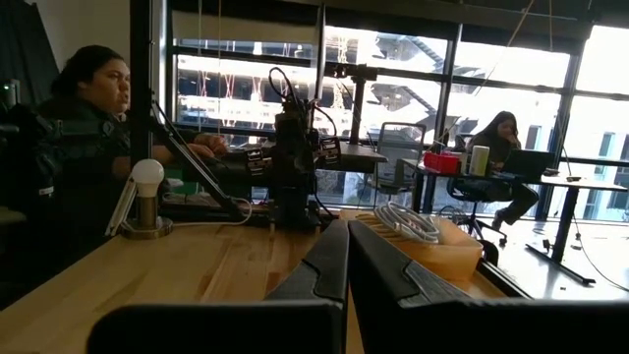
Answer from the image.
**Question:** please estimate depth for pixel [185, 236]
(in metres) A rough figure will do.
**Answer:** About 0.66 metres

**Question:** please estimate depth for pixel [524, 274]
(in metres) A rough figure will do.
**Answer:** About 2.63 metres

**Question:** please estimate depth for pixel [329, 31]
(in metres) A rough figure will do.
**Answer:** About 3.44 metres

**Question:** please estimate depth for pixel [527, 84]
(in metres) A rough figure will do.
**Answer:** About 3.65 metres

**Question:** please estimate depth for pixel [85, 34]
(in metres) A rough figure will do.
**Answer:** About 2.85 metres

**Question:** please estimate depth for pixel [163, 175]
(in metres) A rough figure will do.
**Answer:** About 0.65 metres

